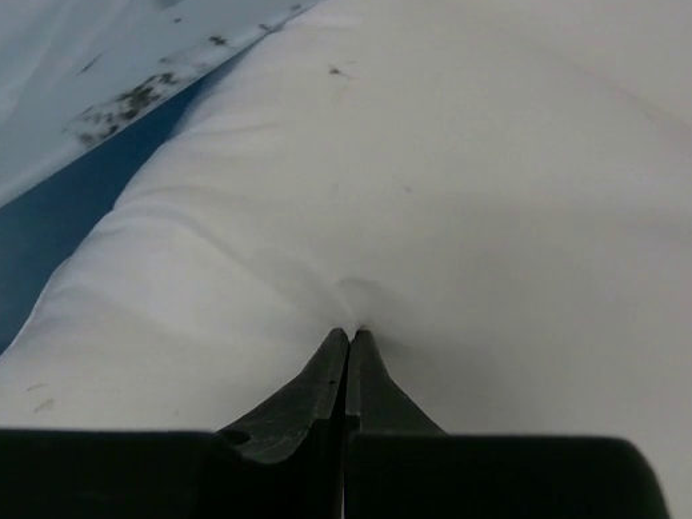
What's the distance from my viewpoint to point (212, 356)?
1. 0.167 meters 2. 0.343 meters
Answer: 1. 0.167 meters
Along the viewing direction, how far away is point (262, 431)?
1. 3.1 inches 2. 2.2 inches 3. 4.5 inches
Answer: 1. 3.1 inches
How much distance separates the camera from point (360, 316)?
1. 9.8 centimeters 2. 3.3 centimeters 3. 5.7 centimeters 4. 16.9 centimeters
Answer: 4. 16.9 centimeters
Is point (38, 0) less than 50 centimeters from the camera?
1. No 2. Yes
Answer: 2. Yes
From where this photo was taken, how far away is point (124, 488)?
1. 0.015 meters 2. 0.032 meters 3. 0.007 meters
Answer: 2. 0.032 meters
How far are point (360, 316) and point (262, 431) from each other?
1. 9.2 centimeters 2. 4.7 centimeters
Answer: 1. 9.2 centimeters
